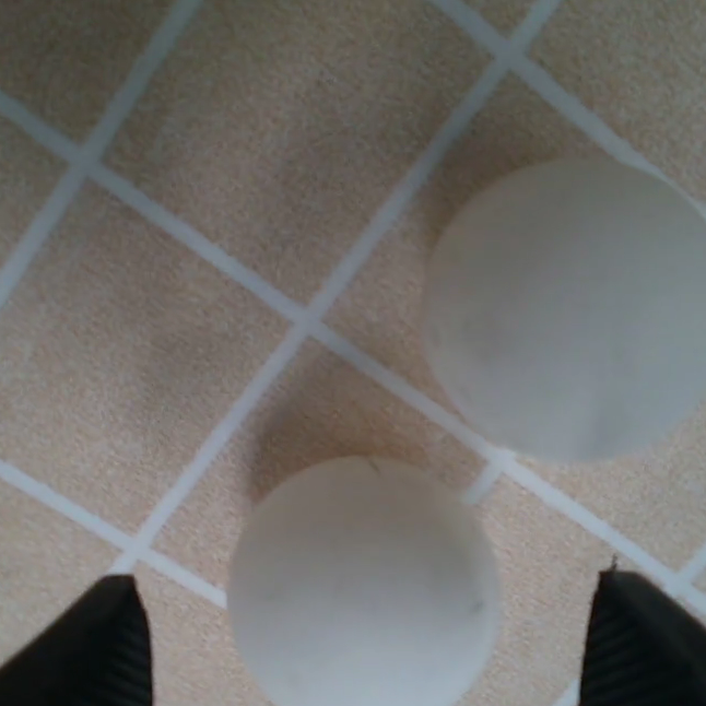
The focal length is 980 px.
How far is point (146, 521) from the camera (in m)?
0.159
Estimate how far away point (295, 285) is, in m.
0.147
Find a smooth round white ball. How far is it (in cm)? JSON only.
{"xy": [361, 572], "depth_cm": 12.7}
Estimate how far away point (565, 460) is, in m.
0.128
